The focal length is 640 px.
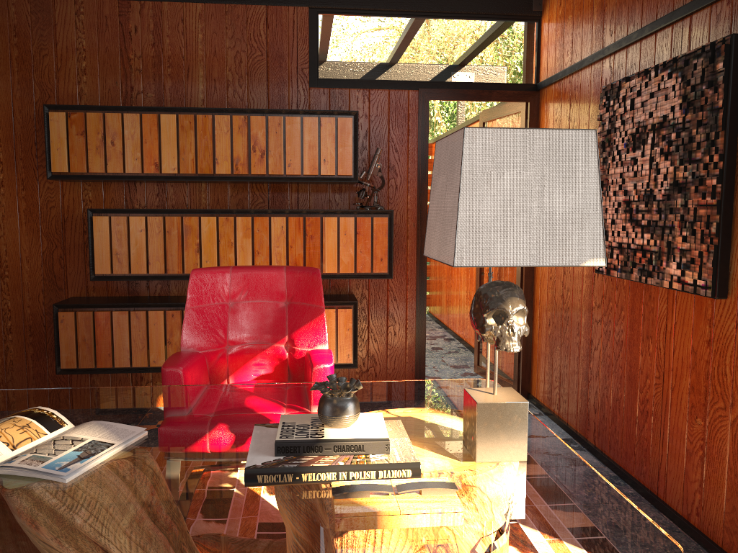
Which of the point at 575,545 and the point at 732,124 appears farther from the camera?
the point at 732,124

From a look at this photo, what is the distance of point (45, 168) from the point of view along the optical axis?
365 centimetres

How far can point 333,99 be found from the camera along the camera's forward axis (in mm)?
3777

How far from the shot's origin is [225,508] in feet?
4.00

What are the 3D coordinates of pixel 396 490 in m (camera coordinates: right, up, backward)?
(0.05, -0.41, -1.22)

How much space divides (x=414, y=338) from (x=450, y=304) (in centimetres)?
239

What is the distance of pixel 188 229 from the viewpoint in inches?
136

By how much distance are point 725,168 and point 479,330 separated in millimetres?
1258

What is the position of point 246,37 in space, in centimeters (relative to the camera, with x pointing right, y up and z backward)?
(-71, 139, -369)

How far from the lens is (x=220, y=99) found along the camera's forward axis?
12.2 feet

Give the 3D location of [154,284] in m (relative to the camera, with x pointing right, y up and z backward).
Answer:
(-1.27, -0.04, -3.78)

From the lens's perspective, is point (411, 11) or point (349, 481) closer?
point (349, 481)

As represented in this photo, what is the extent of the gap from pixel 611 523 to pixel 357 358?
8.32 ft

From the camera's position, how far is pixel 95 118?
3351 millimetres

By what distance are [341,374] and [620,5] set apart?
2.49 meters

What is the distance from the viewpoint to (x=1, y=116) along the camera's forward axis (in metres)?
3.60

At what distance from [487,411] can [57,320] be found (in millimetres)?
2819

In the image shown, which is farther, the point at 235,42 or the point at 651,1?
the point at 235,42

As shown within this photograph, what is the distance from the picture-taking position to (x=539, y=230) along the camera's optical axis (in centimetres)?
127

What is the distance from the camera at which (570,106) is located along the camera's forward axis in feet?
11.3

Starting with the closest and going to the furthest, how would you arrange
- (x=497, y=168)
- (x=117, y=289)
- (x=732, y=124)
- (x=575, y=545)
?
(x=575, y=545)
(x=497, y=168)
(x=732, y=124)
(x=117, y=289)

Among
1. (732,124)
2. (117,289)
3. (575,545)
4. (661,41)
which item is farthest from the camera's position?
(117,289)

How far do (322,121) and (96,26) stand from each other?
1.41m
